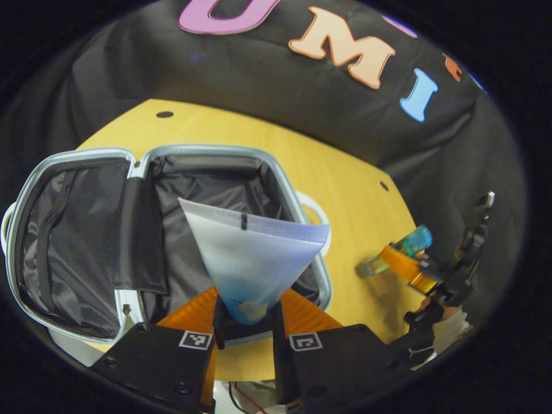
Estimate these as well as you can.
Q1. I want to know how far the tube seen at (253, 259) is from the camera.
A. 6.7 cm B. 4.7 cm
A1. A. 6.7 cm

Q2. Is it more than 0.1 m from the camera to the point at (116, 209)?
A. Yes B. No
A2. A. Yes

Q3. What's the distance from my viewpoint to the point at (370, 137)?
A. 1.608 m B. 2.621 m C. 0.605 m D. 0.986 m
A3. C. 0.605 m

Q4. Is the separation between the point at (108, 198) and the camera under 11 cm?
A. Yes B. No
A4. B. No

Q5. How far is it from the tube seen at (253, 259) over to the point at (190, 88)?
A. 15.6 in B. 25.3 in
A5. B. 25.3 in

